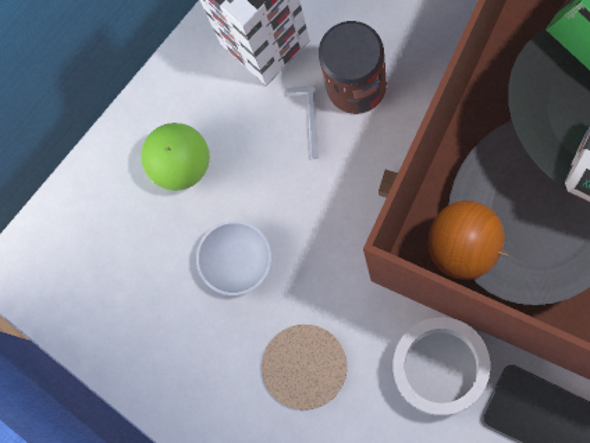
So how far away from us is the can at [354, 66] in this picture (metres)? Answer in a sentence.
The can at [354, 66] lies at roughly 1.31 meters from the camera.

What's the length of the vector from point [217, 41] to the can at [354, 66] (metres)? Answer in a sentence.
The straight-line distance between point [217, 41] and the can at [354, 66] is 0.21 meters.

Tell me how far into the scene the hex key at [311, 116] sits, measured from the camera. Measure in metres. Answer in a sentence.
Looking through the camera, the hex key at [311, 116] is about 1.42 meters away.

